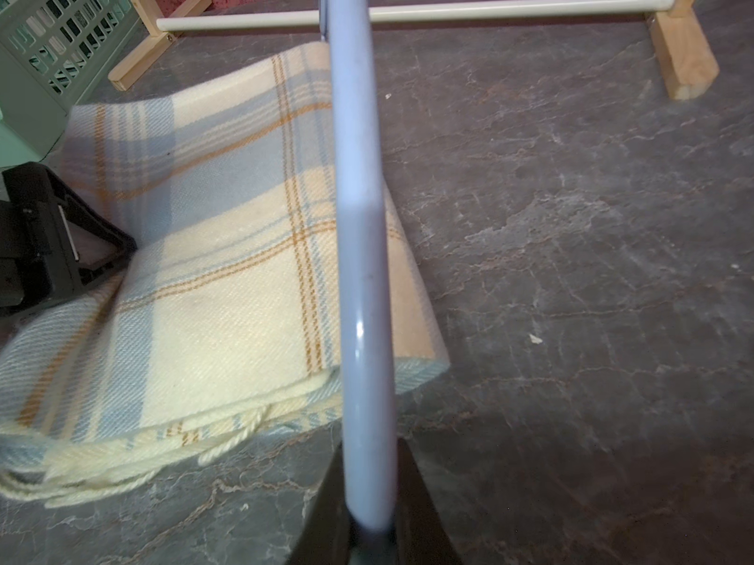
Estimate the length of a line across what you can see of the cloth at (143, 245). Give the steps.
Real span ≈ 26.1 cm
Edges: (138, 102), (152, 476)
Span in pixels = √((152 - 138)² + (476 - 102)²) = 374 px
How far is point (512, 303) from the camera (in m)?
0.189
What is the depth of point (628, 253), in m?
0.195
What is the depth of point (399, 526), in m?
0.065
